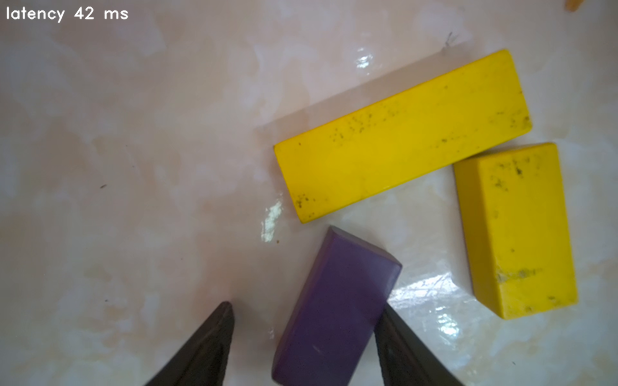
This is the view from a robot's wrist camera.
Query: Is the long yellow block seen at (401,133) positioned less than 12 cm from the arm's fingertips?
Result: Yes
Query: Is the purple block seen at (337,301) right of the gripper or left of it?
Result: Right
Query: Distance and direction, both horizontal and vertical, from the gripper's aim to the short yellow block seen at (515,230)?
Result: 7.8 cm right, 3.9 cm up
